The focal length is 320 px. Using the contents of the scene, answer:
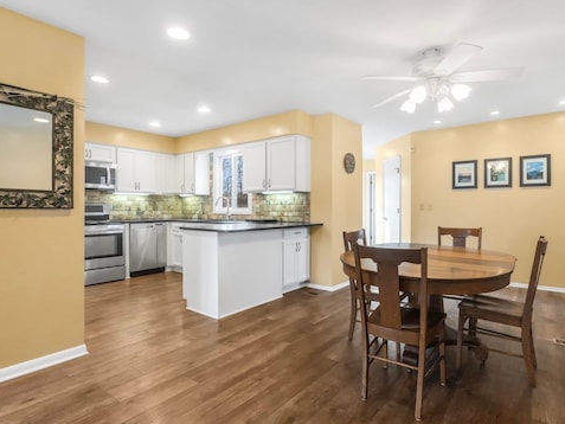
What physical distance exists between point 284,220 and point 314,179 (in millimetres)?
837

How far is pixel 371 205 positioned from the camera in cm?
872

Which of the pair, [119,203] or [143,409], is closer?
[143,409]

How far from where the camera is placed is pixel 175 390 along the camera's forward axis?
7.18 ft

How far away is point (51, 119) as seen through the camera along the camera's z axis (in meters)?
2.59

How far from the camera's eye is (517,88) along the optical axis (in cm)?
342

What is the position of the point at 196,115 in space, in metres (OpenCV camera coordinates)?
(-1.27, -1.45, 5.00)

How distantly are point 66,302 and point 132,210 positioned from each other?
3.83 m

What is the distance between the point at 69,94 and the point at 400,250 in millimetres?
2748

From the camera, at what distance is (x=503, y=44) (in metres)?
2.53

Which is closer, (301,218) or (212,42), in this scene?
(212,42)

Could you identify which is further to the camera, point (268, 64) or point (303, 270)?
point (303, 270)

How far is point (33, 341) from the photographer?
2.53 m

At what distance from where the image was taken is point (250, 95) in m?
4.00

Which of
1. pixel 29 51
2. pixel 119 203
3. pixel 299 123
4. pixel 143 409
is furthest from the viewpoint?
pixel 119 203

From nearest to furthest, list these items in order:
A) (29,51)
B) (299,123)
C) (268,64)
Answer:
(29,51)
(268,64)
(299,123)

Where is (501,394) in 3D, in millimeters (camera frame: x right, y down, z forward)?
(1418, 1181, 1959)

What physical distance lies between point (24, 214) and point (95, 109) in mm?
2846

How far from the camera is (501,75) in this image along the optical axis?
2.32 m

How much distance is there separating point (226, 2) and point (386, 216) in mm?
5551

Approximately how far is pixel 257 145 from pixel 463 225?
356 cm

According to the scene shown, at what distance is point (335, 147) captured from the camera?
15.2 feet

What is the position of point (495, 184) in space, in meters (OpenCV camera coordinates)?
(3.30, -0.43, 4.71)
